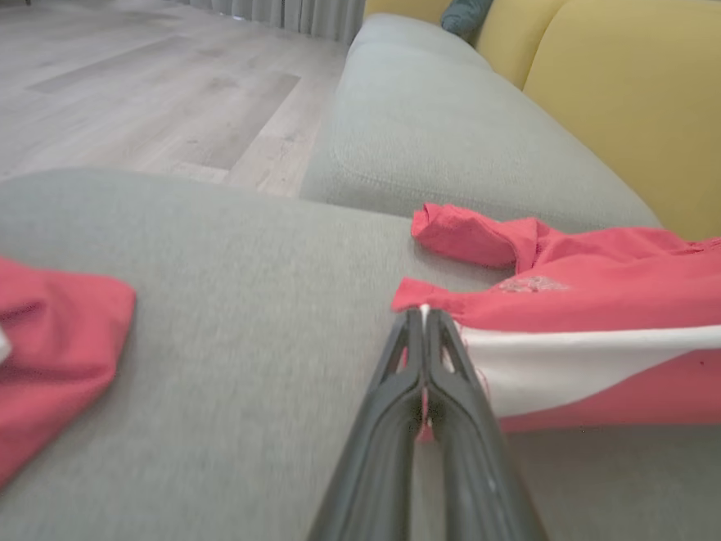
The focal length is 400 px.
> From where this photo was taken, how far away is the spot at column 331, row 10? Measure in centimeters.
324.2 cm from the camera.
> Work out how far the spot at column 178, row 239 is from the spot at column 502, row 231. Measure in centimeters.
Somewhere around 21.6 cm.
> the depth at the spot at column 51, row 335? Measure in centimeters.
The camera is 16.1 cm from the spot at column 51, row 335.
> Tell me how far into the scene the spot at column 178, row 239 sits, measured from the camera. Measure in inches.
Estimated at 10.9 in.
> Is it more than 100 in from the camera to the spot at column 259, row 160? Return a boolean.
false
